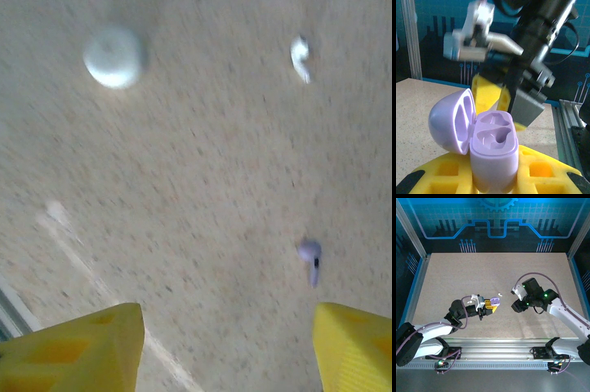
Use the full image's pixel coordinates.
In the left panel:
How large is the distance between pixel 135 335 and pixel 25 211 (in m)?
0.230

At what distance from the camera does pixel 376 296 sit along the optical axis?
0.223m

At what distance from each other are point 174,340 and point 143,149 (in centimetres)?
15.3

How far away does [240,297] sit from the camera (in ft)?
0.788

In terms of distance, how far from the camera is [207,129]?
0.854ft

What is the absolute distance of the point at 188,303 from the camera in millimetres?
246

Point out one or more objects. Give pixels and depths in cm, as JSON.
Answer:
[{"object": "white round puck", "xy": [112, 56], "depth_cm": 25.9}]

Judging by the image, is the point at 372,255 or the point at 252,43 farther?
the point at 252,43

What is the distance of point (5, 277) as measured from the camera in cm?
27.4

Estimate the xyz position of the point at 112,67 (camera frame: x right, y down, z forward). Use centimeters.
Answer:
(-6.6, -10.2, 25.9)

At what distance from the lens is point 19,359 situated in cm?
6.4

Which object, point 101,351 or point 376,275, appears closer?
point 101,351

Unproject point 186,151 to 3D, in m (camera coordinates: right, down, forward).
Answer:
(-0.007, -0.036, 0.261)

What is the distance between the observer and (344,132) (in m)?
0.241

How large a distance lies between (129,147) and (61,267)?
112 millimetres

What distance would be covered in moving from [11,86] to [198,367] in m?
0.284

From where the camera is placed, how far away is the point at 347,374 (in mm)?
66
